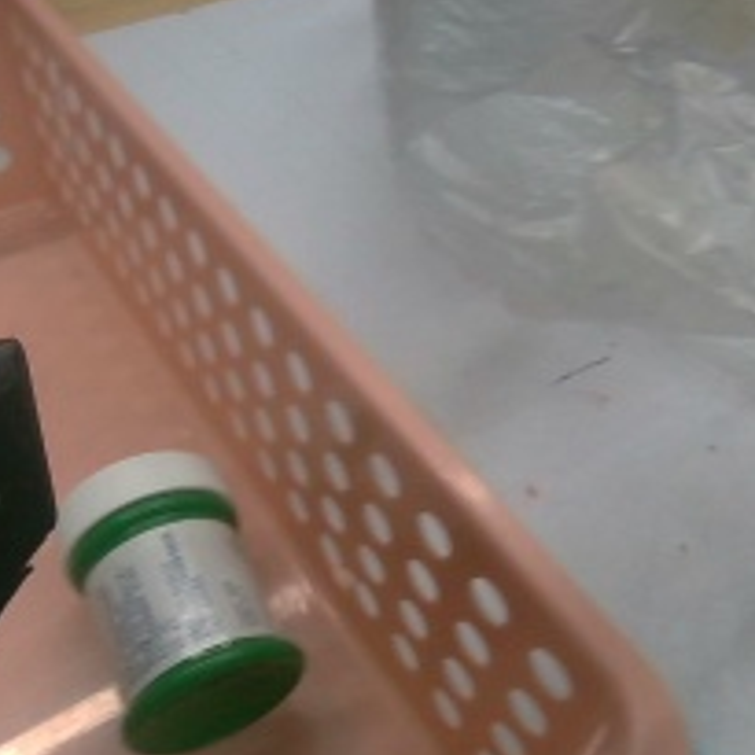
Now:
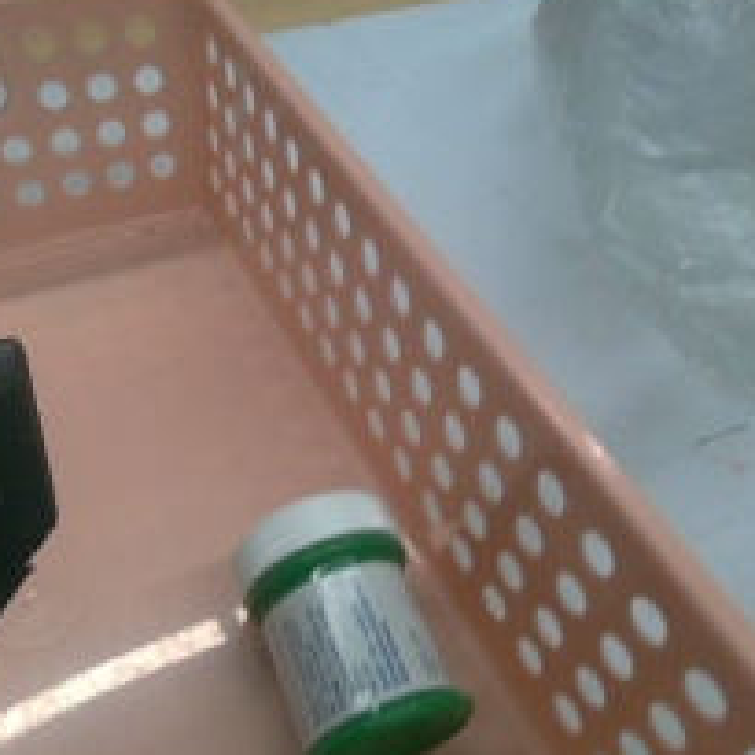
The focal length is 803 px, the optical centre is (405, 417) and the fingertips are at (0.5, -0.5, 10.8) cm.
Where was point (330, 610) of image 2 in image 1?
[141, 569]
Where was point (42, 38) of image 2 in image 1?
out of view
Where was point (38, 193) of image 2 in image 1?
out of view
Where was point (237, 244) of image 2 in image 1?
[80, 232]
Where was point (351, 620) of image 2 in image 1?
[161, 578]
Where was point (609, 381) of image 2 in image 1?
[466, 330]
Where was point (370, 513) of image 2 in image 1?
[189, 472]
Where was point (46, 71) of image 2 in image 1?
out of view
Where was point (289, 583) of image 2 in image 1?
[106, 545]
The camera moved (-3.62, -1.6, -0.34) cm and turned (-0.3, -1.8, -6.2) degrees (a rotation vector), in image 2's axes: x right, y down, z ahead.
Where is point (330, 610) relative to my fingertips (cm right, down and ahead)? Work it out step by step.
Same point in image 1: (141, 569)
Lens distortion: small
Without the rotation = (141, 569) rotated by (0.3, 1.8, 6.2) degrees = (154, 535)
Shift in x = 154 − 330 = -176 px
Pixels from centre = 154 − 405 = -251 px
Depth = (focal length × move right − pixels from centre × move ahead) / shift = (803 × (-3.62) − (-251) × (-0.34)) / (-176) = (-2906.86 − 85.34) / (-176) = -2992.2 / (-176) = 17.0 cm
Right of the camera = (x − centre x) × depth / focal length = (330 − 405) × 17.0 / 803 = -1.6 cm
Down from the camera = (y − centre y) × depth / focal length = (610 − 417) × 17.0 / 803 = 4.1 cm
Offset = (right, down, depth) − fingertips = (-1.6, 4.1, 17.0) − (0.5, -0.5, 10.8) = (-2.1, 4.6, 6.2) cm
Is that point where the fingertips would close? no
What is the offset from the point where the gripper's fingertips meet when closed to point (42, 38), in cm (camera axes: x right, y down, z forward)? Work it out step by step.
Same point in image 1: out of view, so can't triangulate
Depth ≈ 23.3 cm
Right of the camera ≈ -10.7 cm
Down from the camera ≈ -11.1 cm
Offset = (right, down, depth) − fingertips = (-10.7, -11.1, 23.3) − (0.5, -0.5, 10.8) = (-11.2, -10.6, 12.5) cm
Is that point where the fingertips would close? no
